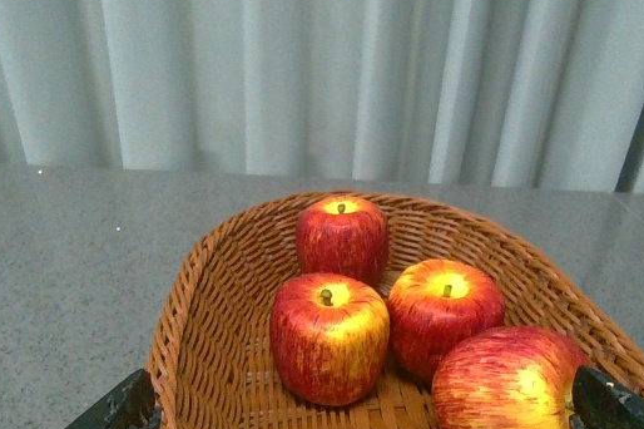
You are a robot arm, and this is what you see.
### Which horizontal direction in the camera image points from the red apple at <330, 321> toward the red-yellow apple at <503, 384>: left or right?
A: right
B: left
A

### Sharing only one half of the picture, right or left, which half would mostly show the red-yellow apple at <503, 384>?
A: left
B: right
B

